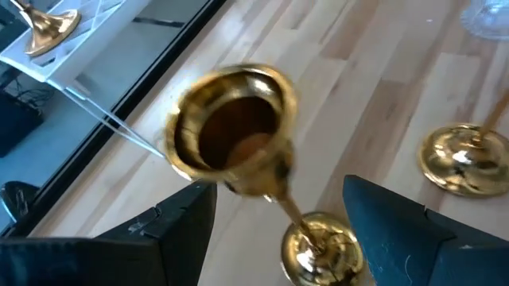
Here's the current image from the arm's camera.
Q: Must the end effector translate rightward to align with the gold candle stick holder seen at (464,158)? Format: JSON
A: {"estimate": true}
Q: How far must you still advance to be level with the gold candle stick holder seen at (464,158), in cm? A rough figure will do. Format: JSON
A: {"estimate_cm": 9}
